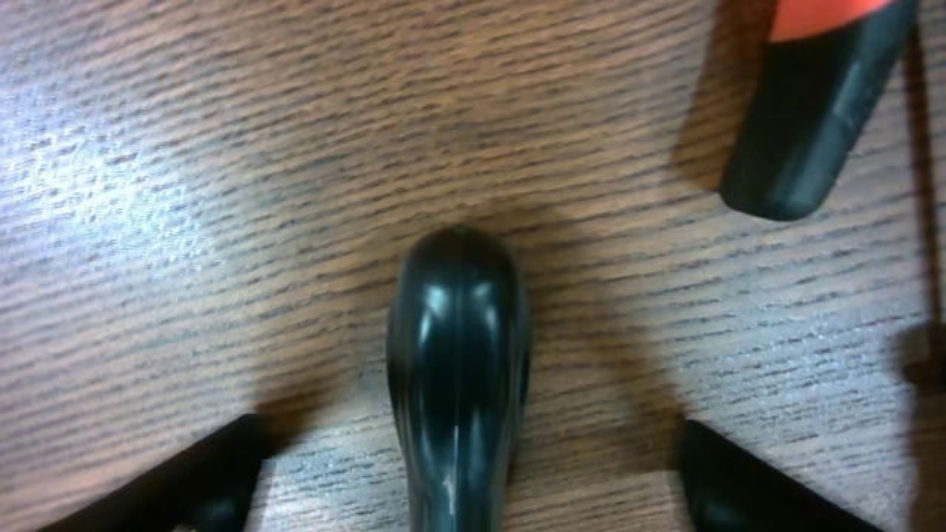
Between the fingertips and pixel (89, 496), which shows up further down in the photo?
pixel (89, 496)
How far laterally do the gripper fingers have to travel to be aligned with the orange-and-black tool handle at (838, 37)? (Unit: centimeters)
5 cm to the right
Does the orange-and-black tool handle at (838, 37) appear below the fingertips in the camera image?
no
